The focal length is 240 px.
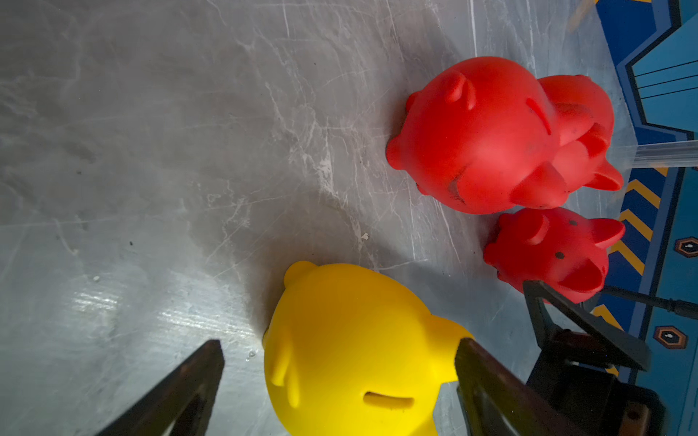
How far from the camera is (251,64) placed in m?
0.162

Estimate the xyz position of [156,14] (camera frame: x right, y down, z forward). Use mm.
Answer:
(-103, -105, 136)

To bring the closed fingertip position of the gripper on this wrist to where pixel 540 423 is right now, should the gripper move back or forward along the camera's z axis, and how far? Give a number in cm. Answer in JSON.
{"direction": "back", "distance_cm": 3.5}

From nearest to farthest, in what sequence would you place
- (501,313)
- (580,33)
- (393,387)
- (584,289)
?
(393,387)
(584,289)
(501,313)
(580,33)

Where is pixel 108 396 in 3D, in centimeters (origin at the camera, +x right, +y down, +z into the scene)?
(-13.7, 10.0, 14.3)

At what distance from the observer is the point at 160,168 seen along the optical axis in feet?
0.473

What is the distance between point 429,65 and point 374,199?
0.137m

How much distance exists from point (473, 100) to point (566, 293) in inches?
9.19

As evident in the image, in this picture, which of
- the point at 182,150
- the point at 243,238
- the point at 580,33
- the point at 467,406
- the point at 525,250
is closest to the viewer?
the point at 467,406

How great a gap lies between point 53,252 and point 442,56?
326 mm

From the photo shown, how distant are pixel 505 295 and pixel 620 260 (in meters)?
0.549

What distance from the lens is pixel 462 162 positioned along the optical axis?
165mm

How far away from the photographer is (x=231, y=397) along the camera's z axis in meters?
0.179

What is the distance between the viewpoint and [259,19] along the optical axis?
16.2 centimetres

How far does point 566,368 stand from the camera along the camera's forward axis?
0.666 feet

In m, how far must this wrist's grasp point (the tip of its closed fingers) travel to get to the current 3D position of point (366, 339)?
0.028

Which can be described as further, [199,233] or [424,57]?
[424,57]

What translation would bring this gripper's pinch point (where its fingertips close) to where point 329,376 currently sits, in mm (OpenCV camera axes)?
(-5, 21, 19)

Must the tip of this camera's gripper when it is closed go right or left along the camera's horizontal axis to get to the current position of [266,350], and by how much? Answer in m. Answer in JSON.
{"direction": "left", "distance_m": 0.041}

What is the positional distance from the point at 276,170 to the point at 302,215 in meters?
0.037

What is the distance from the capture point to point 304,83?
181mm

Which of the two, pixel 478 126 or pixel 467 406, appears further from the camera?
pixel 478 126

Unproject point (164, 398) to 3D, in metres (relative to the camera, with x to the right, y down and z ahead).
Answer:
(-0.046, 0.045, 0.064)

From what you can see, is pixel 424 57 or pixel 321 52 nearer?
pixel 321 52

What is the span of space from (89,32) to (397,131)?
0.685ft

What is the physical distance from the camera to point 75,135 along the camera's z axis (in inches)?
4.93

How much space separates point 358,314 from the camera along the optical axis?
125 mm
